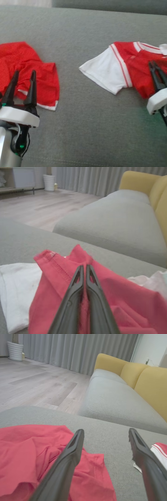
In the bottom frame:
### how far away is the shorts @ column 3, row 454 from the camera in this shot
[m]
0.214 m.

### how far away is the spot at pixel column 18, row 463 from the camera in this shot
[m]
0.171 m.

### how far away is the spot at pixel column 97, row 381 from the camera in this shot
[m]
1.187 m.

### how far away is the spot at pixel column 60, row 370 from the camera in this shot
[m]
3.155 m.

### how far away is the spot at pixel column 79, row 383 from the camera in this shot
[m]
2.417 m.

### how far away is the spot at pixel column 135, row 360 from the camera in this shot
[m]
2.695 m.

